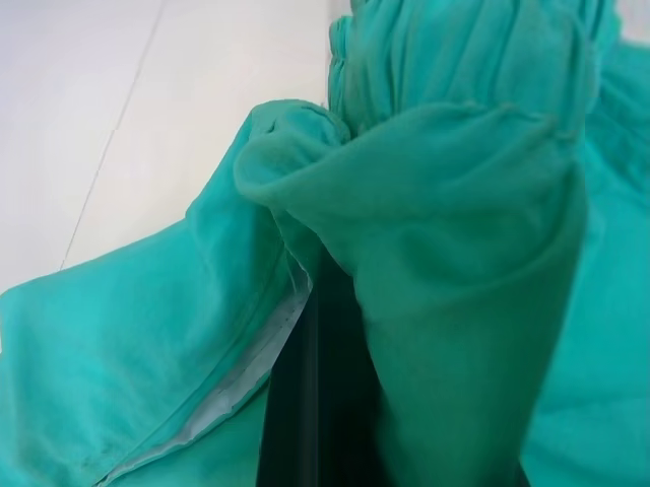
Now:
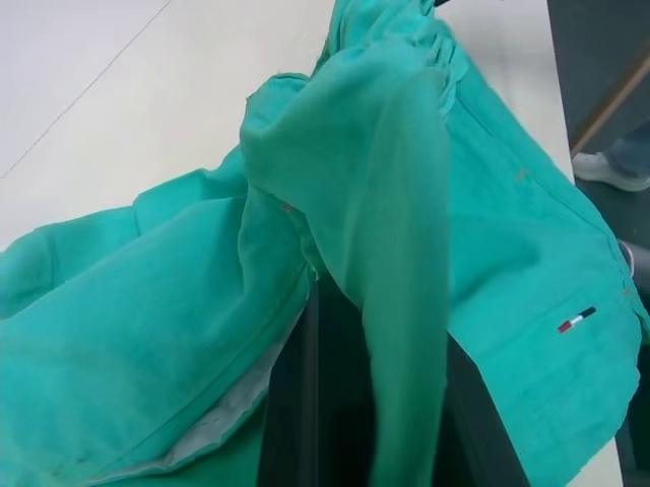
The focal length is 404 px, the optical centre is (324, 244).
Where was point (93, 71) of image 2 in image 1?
[123, 133]
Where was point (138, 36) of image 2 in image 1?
[156, 76]
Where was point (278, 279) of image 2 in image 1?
moved
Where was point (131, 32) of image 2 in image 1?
[148, 74]
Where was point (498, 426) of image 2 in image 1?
on the gripper
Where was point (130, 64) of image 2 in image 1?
[158, 112]
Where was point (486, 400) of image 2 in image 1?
on the gripper
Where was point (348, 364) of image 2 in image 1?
on the gripper
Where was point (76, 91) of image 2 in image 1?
[113, 163]
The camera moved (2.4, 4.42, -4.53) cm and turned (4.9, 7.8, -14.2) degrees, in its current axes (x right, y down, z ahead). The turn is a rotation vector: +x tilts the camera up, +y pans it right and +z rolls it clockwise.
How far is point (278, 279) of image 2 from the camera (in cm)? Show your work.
Same point in image 1: it moved, so can't triangulate
Depth: about 9.9 cm
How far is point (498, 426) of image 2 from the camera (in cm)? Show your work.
Same point in image 1: it moves with the camera, so can't triangulate
Depth: about 6.2 cm
